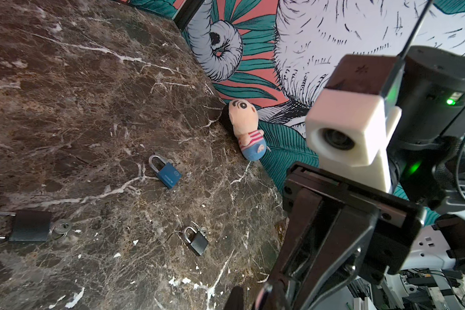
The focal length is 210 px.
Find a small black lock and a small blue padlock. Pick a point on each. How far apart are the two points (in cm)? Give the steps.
Small black lock: pixel (198, 245), depth ≈ 37.8 cm
Small blue padlock: pixel (167, 174), depth ≈ 38.3 cm
Offset across the image ≈ 13.4 cm
Depth offset = 38.3 - 37.8 = 0.5 cm
Distance = √(offset across the image² + depth offset²) = √(13.4² + 0.5²) = 13.4 cm
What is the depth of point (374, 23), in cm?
53.3
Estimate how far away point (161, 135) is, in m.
0.43
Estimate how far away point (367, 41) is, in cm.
55.1
